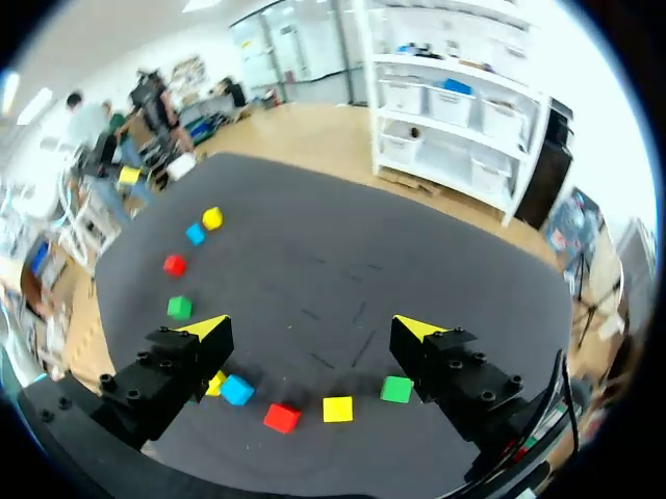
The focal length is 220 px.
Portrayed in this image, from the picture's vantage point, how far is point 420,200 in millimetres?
1430

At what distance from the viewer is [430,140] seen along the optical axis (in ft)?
5.21

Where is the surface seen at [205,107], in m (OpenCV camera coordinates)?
(-2.093, -2.492, 3.103)

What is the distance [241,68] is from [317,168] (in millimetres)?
3581

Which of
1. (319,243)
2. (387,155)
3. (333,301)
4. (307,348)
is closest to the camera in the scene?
(307,348)

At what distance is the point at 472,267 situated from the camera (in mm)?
299

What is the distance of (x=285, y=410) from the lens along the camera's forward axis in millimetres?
193

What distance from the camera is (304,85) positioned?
3.17 metres

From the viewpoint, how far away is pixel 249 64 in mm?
3215

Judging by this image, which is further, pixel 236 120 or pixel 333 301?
pixel 236 120

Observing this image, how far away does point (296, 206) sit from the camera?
45.7cm

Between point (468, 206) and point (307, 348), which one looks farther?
point (468, 206)

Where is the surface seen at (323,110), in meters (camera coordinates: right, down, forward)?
(0.064, -2.041, 2.974)

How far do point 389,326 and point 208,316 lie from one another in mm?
283

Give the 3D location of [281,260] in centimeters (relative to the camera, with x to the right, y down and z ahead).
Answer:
(-6.4, 3.1, 37.3)

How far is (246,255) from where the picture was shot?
1.287 feet

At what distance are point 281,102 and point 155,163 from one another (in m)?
2.75

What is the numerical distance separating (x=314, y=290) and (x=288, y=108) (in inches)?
153.55

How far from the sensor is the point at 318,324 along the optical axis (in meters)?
0.29

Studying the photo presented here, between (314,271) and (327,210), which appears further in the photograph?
(327,210)

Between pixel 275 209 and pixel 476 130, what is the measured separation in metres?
1.29

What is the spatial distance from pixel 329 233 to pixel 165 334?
13.45 inches

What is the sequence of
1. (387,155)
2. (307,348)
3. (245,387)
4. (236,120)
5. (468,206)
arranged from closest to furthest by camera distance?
(245,387) < (307,348) < (468,206) < (387,155) < (236,120)
